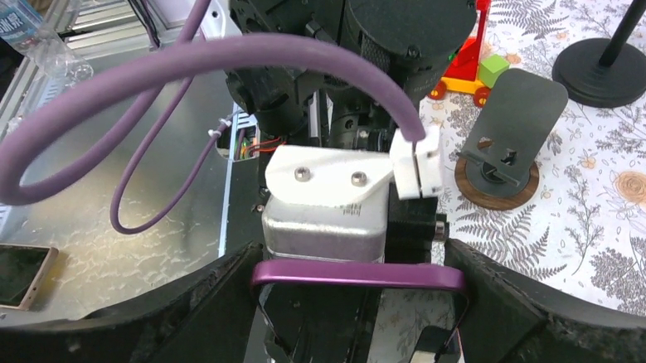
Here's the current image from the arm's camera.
To be level with the wooden disc at x=489, y=202, the gripper must still advance 17.8 cm.
The separation between the fingertips and the purple phone at x=365, y=318 measures 3.2 cm.
In the photo, the wooden disc at x=489, y=202 is found to the right of the gripper.
